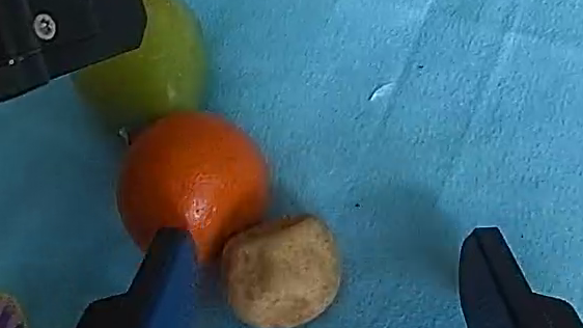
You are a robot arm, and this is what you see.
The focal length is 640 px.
Suppose the picture is spun 180°: on which side of the small brown fruit at (x=282, y=272) does the small green fruit at (x=156, y=80) land, right or left?
a. right b. left
a

If this photo were rotated a quarter turn clockwise, would the small brown fruit at (x=282, y=272) end up above or below the small green fruit at (x=156, y=80)?
a. below b. above
a

